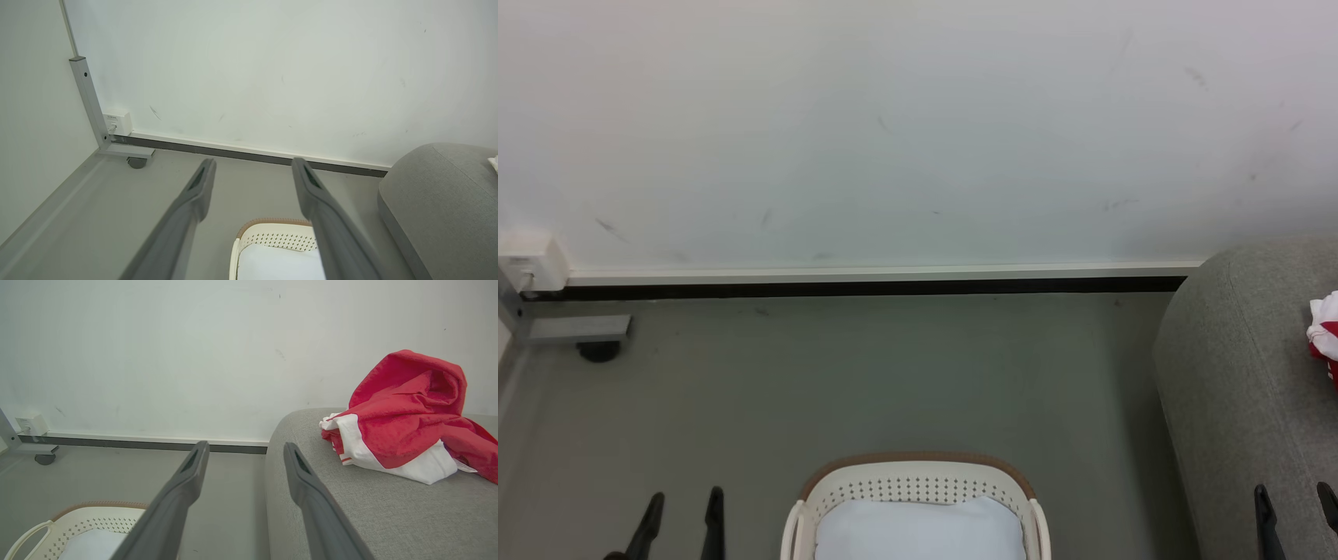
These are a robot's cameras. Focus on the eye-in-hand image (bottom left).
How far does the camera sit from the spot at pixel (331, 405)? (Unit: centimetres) Looks like 72.9 centimetres.
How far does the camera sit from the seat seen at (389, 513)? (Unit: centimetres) Looks like 21.6 centimetres.
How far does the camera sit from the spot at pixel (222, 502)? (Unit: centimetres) Looks like 64.4 centimetres.
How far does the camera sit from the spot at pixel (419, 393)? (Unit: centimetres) Looks like 23.5 centimetres.
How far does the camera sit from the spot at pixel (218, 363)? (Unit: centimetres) Looks like 65.9 centimetres.
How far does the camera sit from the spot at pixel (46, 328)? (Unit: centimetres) Looks like 60.1 centimetres.
